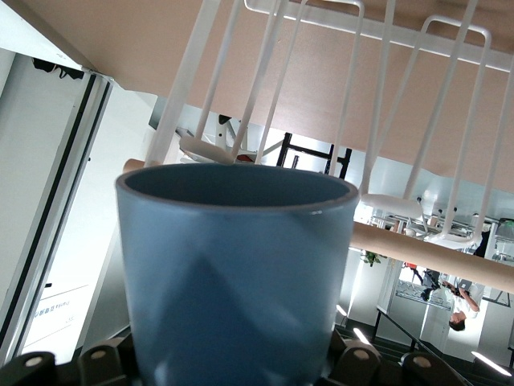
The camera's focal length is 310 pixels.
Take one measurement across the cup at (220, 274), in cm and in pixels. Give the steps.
True size ≈ 6.6 cm
Edges: (124, 274), (342, 274)
Size in the image = 342 − 124 = 218 px
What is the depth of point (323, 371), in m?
0.11
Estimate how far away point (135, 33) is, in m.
0.36
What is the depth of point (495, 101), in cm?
29.0
